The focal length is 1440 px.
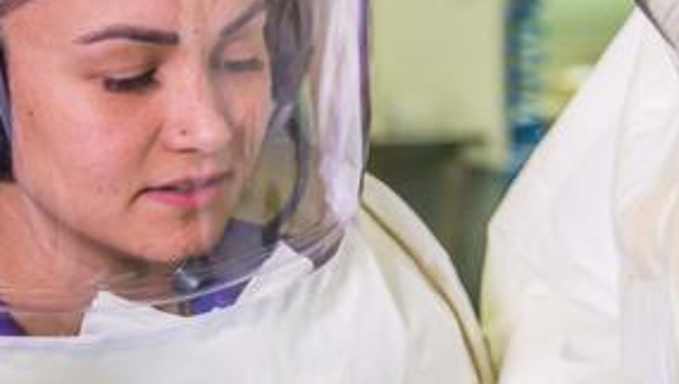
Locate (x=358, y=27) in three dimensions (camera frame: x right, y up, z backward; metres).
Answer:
(0.01, 0.11, -1.00)

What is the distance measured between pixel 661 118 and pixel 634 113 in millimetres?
28

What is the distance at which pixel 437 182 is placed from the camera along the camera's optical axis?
10.9 ft

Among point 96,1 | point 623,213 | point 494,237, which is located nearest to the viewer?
point 96,1

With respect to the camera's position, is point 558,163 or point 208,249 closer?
point 208,249

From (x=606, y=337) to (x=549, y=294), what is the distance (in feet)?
0.23

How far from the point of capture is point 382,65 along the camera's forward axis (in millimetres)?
3515

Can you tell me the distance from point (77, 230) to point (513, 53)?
2428 millimetres

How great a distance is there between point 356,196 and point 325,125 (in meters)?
0.06

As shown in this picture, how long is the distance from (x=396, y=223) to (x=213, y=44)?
0.30m

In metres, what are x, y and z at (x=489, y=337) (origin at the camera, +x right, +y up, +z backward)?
(0.13, -0.12, -1.21)

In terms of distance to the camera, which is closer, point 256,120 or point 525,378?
point 256,120

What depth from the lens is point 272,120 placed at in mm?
950

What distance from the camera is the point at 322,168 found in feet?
3.28

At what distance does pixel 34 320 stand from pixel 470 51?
252cm

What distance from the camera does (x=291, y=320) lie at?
38.3 inches

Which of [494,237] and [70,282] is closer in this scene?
[70,282]

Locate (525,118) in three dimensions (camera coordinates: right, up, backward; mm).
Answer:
(423, 168, -3254)

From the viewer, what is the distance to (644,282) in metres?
1.01

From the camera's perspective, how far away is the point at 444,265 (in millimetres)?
1128

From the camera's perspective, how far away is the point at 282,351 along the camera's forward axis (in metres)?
0.96

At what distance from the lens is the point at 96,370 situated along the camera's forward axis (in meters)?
0.92

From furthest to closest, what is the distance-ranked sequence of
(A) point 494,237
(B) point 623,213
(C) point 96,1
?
(A) point 494,237, (B) point 623,213, (C) point 96,1
